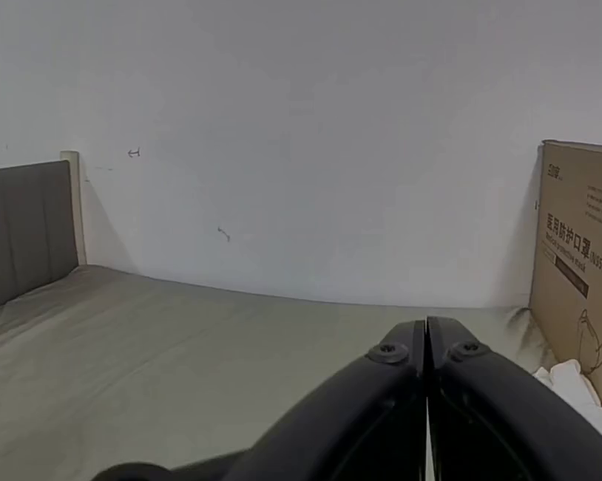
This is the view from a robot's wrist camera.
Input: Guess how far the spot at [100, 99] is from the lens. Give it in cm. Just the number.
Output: 134.2
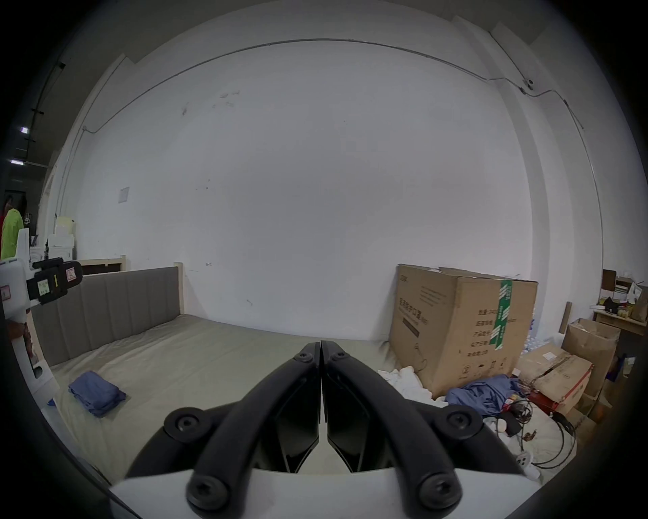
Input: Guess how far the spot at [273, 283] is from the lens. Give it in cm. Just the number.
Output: 117.9
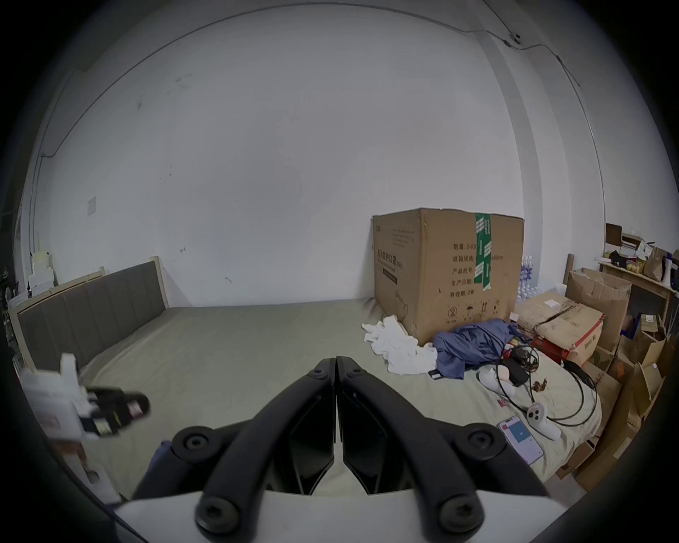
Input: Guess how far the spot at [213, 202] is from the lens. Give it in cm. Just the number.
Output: 105.4
